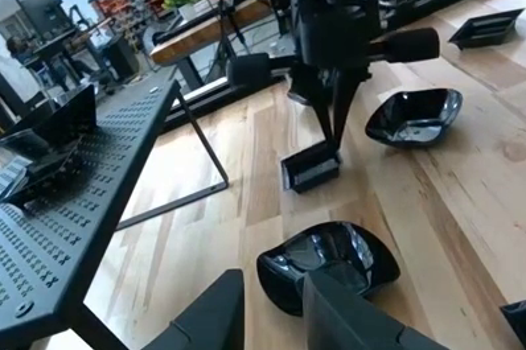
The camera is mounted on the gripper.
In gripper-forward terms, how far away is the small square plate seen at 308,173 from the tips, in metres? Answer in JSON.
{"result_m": 0.33}
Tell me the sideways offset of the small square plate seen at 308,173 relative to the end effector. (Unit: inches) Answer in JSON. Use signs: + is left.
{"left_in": -2}
